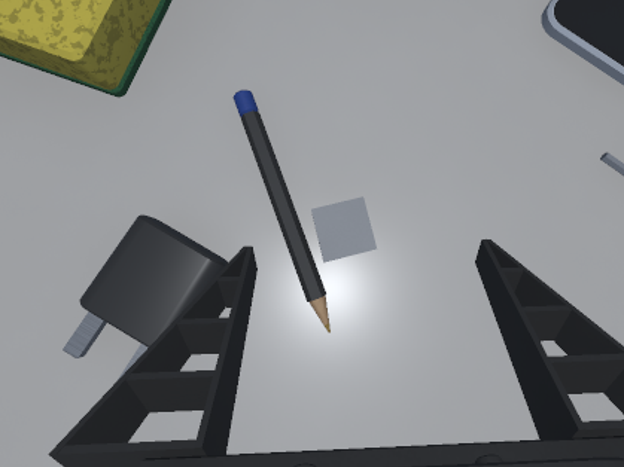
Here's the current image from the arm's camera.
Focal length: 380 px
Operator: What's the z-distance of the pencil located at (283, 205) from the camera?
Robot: Approx. 0.151 metres
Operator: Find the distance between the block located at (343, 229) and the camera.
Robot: Approx. 0.137 metres
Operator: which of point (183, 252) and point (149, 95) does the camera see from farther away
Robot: Point (149, 95)
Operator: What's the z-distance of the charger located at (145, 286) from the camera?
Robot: Approx. 0.141 metres
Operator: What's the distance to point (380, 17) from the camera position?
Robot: Approx. 0.163 metres
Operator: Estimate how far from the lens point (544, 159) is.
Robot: Approx. 0.156 metres
